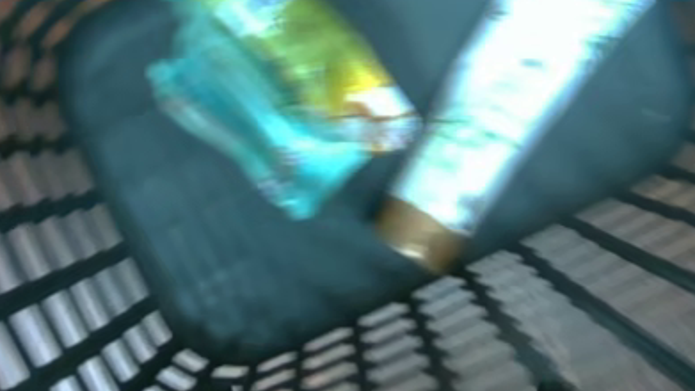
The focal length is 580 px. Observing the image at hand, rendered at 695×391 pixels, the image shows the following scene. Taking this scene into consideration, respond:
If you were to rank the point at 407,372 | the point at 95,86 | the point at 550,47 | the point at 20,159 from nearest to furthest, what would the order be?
the point at 407,372 < the point at 20,159 < the point at 550,47 < the point at 95,86

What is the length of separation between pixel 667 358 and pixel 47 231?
0.916 feet

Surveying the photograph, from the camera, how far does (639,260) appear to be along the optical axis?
264 millimetres

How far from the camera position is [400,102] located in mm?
356

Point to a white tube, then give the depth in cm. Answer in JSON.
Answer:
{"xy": [516, 66], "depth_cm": 32.8}

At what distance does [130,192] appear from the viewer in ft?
1.173

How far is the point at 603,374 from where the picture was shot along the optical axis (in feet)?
0.664

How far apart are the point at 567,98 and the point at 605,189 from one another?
0.062 meters

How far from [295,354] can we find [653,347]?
201 mm

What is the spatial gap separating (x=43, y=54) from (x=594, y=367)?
322 mm

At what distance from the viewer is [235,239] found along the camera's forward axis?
36.2cm

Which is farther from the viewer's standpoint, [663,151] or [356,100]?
[663,151]

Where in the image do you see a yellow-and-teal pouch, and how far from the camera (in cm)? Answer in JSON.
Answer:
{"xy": [276, 66], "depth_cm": 30.1}

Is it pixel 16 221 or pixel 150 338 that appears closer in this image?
pixel 16 221

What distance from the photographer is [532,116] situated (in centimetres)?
32.3

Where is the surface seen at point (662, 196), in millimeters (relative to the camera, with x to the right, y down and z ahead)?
(176, 1, 314)

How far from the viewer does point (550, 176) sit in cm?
35.8

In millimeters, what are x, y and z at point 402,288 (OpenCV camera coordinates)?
(35, 59, 362)

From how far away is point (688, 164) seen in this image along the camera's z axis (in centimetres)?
32.8
